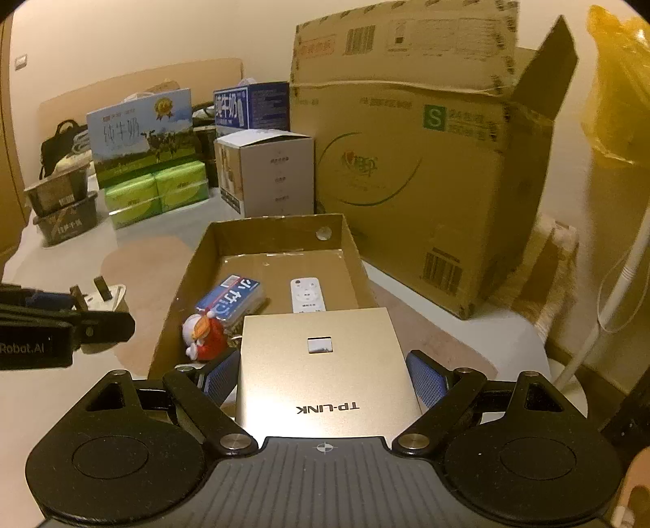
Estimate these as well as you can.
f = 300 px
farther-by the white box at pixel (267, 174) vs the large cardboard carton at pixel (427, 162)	12.8 centimetres
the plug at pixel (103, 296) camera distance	15.7 centimetres
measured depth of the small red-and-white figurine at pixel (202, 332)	26.6 centimetres
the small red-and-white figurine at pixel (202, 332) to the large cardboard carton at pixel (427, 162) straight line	30.0 centimetres
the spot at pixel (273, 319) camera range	14.9 centimetres
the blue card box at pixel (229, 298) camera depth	34.8 centimetres
